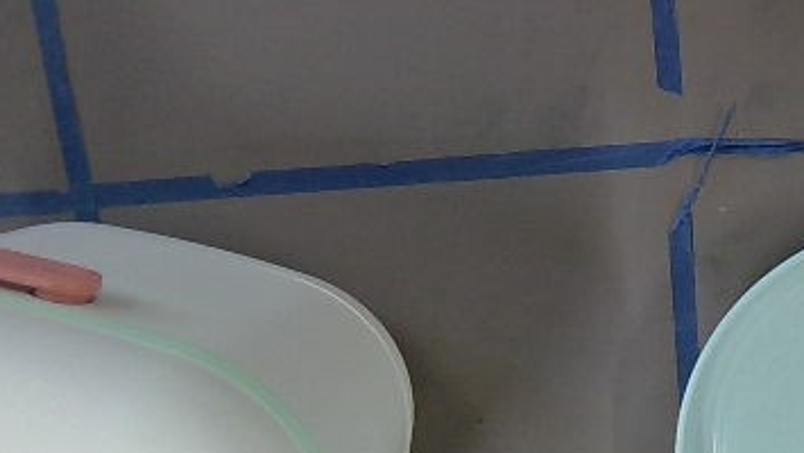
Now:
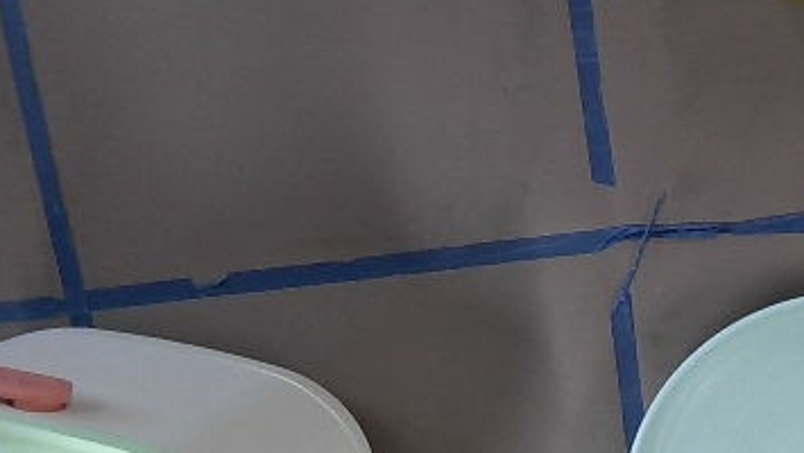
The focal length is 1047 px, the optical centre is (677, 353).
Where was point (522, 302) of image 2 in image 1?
[574, 217]
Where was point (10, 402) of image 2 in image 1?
[33, 291]
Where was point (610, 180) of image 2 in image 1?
[677, 87]
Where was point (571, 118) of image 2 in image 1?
[639, 17]
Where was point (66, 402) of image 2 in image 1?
[95, 295]
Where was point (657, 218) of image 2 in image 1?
[726, 132]
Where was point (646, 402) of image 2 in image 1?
[703, 331]
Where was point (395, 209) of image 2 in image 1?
[440, 109]
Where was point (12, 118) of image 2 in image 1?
out of view
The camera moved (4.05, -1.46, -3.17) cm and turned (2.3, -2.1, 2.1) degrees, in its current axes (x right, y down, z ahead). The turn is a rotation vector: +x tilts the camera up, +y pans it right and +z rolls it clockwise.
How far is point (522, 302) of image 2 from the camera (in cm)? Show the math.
In image 1: (574, 217)
Lens distortion: small
Without the rotation = (574, 217) rotated by (-2.3, 2.1, -2.1) degrees = (609, 263)
Parallax in x = 609 − 522 = 87 px
Pixels from centre = 609 − 677 = -68 px
Depth = (focal length × move right − pixels from centre × move ahead) ÷ parallax = (1047 × 4.05 − (-68) × (-3.17)) ÷ 87 = (4240.35 − 215.56) ÷ 87 = 4024.79 ÷ 87 = 46.3 cm
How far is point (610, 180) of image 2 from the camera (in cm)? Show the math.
In image 1: (677, 87)
Lens distortion: small
Without the rotation = (677, 87) rotated by (-2.3, 2.1, -2.1) degrees = (706, 131)
Parallax in x = 706 − 610 = 96 px
Pixels from centre = 706 − 677 = 29 px
Depth = (focal length × move right − pixels from centre × move ahead) ÷ parallax = (1047 × 4.05 − 29 × (-3.17)) ÷ 96 = (4240.35 − (-91.93)) ÷ 96 = 4332.28 ÷ 96 = 45.1 cm
